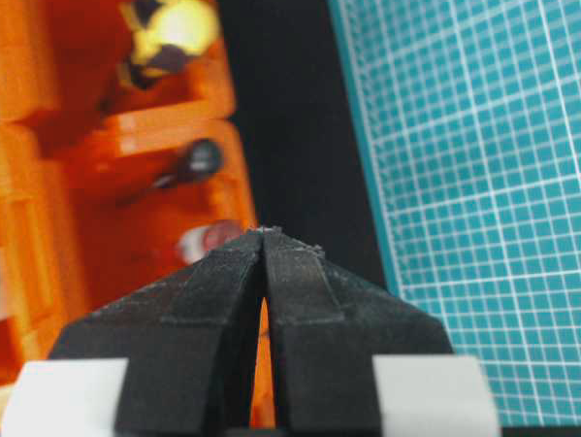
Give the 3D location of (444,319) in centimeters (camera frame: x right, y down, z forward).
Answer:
(9.8, 6.4, 39.4)

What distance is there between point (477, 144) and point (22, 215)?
0.822 ft

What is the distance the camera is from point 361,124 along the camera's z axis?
423mm

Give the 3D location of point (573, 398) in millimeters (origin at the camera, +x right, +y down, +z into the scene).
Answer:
(154, 98, 339)

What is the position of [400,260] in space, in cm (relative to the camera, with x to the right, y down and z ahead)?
(7.3, 2.8, 41.3)

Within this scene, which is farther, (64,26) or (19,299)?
(64,26)

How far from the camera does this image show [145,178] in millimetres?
345

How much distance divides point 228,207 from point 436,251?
0.507ft

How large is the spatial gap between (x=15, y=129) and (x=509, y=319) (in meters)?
0.281

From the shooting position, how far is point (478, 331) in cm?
37.7

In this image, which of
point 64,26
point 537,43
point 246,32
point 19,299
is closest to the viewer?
point 19,299

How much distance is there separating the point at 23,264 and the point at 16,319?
0.020 meters

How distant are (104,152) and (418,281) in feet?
0.709

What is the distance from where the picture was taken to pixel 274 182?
49.5 cm

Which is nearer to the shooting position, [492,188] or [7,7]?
[7,7]

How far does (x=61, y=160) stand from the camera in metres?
0.330

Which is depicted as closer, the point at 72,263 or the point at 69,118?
the point at 72,263

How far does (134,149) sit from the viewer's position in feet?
0.946

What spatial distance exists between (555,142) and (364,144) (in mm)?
131

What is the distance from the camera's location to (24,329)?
225 mm

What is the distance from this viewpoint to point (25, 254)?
9.15 inches

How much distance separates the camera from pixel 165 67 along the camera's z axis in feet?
0.938

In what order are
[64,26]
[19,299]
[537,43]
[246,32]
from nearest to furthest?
[19,299], [537,43], [64,26], [246,32]
